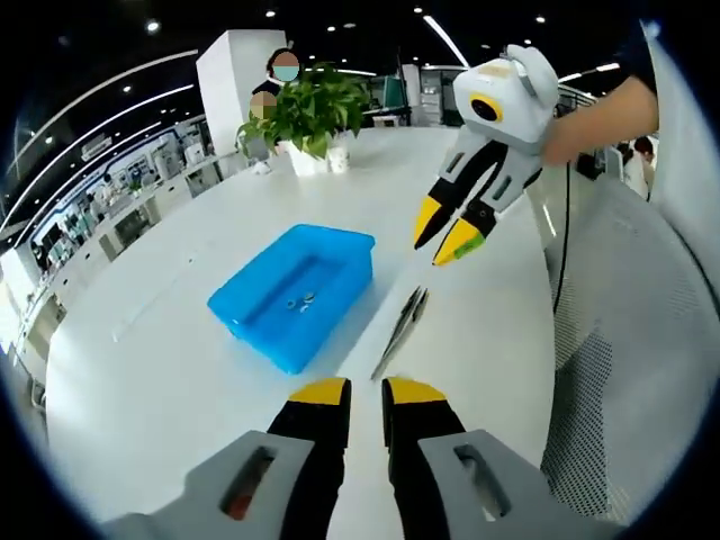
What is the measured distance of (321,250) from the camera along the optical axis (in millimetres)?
318

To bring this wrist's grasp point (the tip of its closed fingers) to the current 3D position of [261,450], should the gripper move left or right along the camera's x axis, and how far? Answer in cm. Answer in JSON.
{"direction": "left", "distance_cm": 3.2}

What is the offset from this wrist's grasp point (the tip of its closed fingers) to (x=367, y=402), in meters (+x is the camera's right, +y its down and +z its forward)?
(-0.001, 0.048, 0.061)

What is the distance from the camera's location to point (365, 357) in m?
0.210

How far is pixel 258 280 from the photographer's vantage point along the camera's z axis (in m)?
0.268

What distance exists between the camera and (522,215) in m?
0.380

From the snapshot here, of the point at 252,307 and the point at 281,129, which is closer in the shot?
the point at 252,307

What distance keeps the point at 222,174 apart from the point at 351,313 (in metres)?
3.768

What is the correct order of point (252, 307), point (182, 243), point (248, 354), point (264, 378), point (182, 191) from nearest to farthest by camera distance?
point (264, 378)
point (248, 354)
point (252, 307)
point (182, 243)
point (182, 191)

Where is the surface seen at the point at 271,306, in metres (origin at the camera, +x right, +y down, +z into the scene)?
(-0.112, 0.041, 0.270)

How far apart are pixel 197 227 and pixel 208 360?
0.470m

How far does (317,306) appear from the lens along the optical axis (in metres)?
0.200

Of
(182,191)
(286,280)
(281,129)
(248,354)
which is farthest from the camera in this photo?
(182,191)

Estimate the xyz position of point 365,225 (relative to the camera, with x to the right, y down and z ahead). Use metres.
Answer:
(0.000, -0.079, 0.396)

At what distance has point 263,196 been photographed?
60.4 centimetres

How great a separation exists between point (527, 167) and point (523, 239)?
0.217m

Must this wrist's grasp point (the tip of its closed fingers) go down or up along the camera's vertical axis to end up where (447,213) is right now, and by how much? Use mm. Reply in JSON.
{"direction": "up", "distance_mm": 112}

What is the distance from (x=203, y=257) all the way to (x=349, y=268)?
13.53 inches

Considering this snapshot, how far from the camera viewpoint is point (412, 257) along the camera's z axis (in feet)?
1.037

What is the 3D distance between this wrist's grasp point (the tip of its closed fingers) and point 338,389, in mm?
28

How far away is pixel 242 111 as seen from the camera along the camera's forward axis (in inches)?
87.64

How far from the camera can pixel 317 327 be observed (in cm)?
21.0

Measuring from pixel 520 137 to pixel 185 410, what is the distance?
394 millimetres

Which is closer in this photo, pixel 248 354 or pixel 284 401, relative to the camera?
pixel 284 401

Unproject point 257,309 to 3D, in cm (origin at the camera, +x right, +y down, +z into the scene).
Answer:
(-13.1, 4.5, 26.7)

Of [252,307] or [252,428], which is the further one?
[252,307]

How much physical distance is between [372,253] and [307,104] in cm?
45.5
